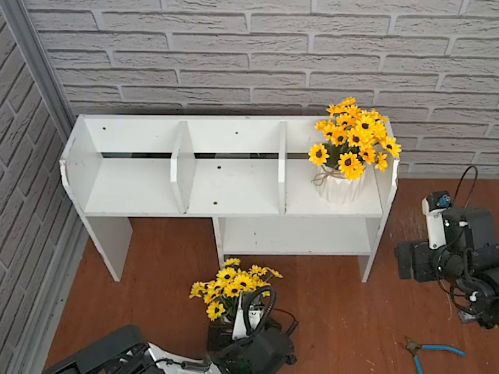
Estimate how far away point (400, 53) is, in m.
1.003
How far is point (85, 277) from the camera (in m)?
1.043
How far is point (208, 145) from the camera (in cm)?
86.2
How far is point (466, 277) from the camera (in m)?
0.605
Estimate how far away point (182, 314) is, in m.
0.977
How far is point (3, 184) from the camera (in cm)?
88.6
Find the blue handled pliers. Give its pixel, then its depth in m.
(415, 349), 0.917 m
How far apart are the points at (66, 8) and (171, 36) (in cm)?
21.8
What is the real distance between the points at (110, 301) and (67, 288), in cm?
11.6
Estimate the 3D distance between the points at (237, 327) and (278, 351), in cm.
13.2
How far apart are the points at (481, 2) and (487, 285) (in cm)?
64.7
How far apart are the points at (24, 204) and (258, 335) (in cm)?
59.4
